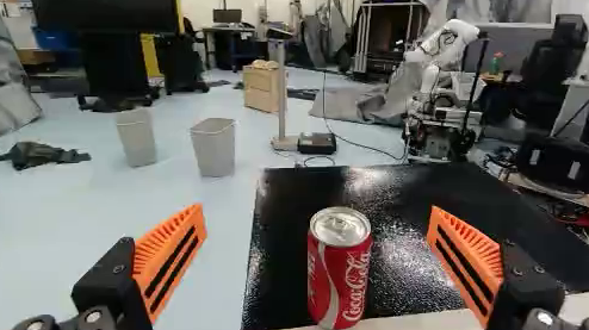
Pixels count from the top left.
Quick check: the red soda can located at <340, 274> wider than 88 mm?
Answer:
No
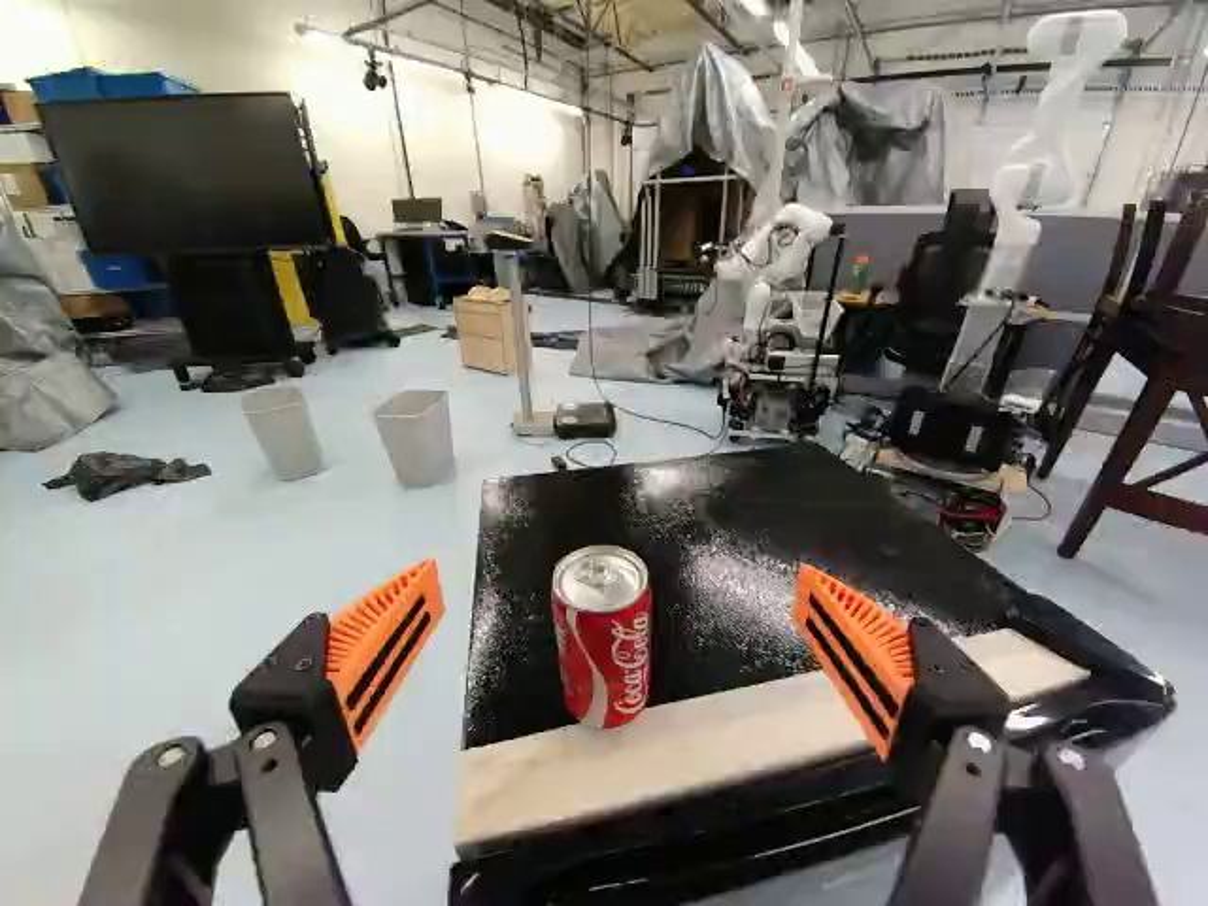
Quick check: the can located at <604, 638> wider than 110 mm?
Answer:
No
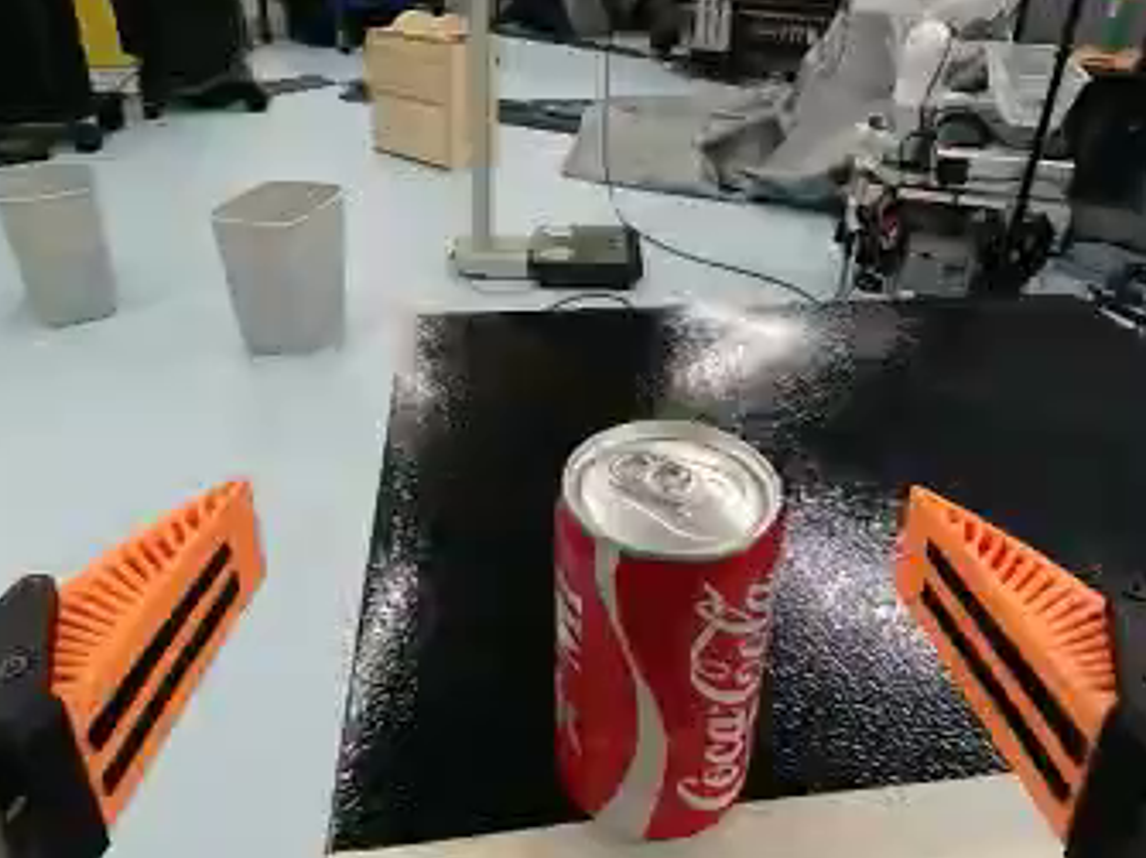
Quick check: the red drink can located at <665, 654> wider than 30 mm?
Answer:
Yes
